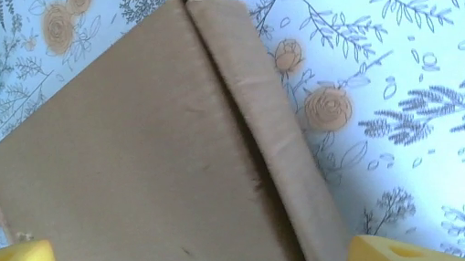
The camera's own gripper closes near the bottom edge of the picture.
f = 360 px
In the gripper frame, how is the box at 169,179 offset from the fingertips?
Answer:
left by 0.015 m; down by 0.035 m; forward by 0.085 m
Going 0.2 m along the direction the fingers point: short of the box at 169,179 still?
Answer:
no
